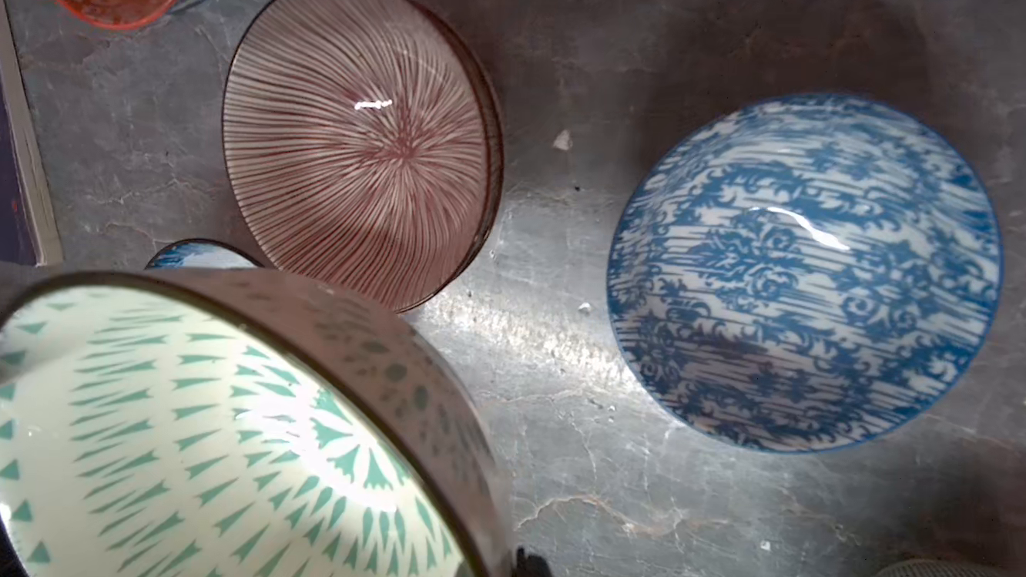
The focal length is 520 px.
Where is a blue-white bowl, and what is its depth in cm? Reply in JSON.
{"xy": [806, 259], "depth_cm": 21.4}
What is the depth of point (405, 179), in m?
0.239
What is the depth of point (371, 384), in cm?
7.6
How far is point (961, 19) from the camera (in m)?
0.186
